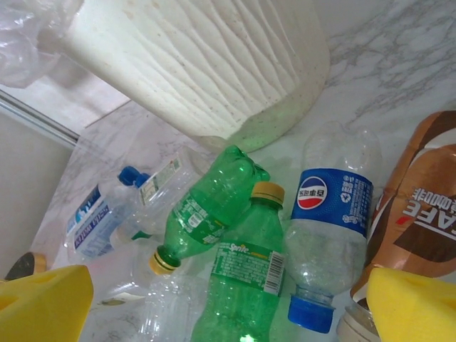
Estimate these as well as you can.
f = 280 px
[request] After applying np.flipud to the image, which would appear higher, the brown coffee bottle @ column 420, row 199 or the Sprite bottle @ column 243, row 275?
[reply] The Sprite bottle.
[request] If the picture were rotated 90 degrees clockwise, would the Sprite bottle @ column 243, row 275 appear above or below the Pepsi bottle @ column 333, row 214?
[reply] Above.
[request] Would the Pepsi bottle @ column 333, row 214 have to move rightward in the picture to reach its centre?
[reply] No.
